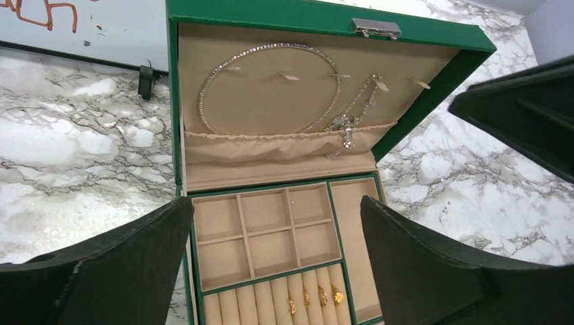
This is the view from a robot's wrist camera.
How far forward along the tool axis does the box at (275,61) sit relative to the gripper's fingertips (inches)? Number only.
3.7
